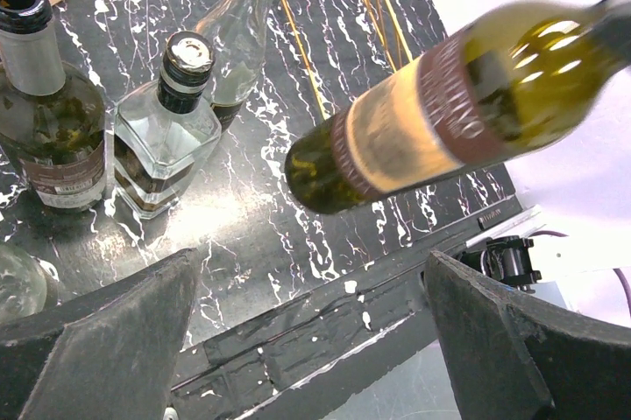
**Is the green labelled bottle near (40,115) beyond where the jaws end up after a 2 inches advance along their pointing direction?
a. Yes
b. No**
a. Yes

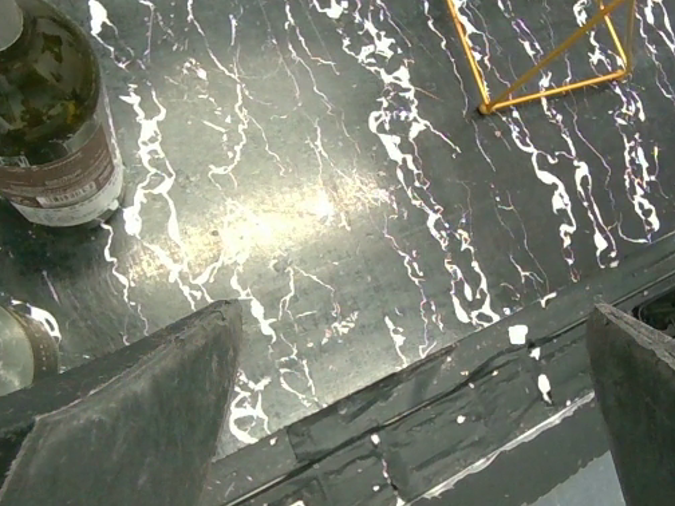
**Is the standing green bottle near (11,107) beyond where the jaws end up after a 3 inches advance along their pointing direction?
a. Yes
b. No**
a. Yes

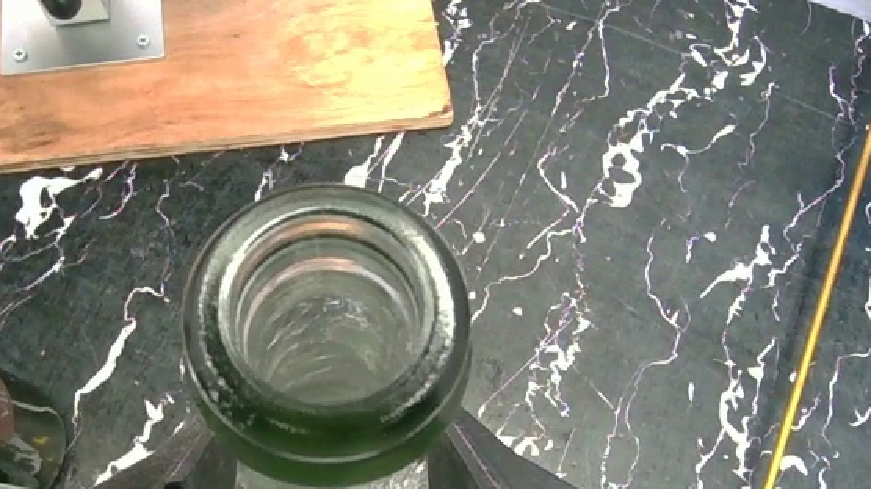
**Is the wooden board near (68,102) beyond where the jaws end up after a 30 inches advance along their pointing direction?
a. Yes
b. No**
b. No

